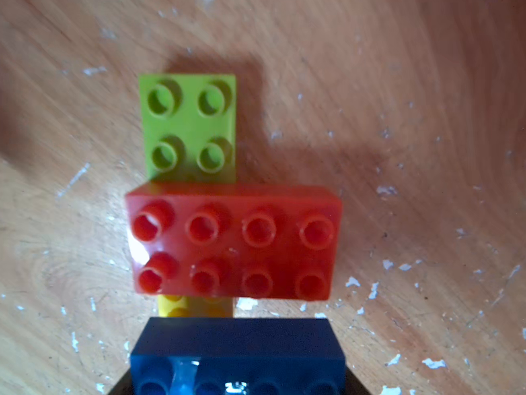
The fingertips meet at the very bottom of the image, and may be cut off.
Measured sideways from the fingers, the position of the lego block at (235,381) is 2 millimetres to the left.
